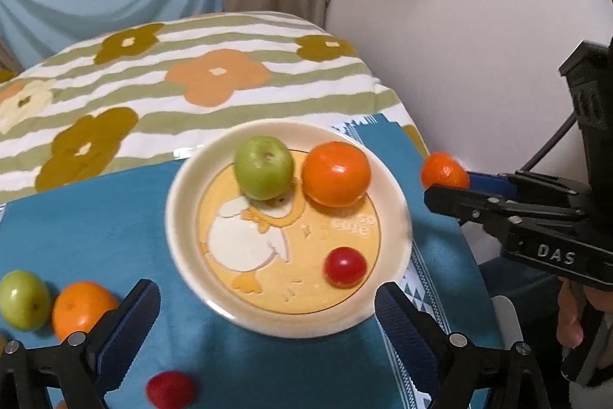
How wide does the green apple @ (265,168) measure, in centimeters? About 4.9 centimeters across.
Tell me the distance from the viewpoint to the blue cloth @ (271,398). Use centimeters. About 15.6 centimeters from the camera.
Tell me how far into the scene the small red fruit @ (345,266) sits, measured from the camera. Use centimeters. Approximately 18.3 centimeters.
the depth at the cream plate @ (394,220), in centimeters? 21.4 centimeters.
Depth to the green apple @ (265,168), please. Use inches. Somewhere near 8.0 inches.
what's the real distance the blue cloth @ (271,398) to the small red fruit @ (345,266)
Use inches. About 4.4 inches, straight-line.
